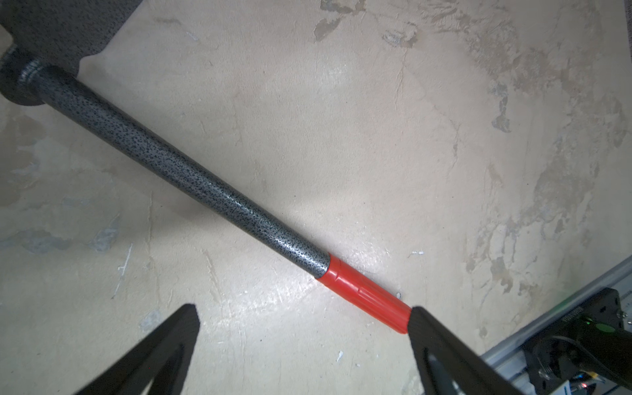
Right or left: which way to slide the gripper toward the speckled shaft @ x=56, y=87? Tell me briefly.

Left!

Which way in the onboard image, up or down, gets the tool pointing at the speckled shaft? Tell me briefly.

Up, in the image.

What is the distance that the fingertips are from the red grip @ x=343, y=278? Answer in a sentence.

The fingertips are 9.6 cm from the red grip.

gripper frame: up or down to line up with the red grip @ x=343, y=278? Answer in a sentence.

Move down.

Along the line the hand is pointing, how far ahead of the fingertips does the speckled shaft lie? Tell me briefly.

Approx. 8.0 cm.

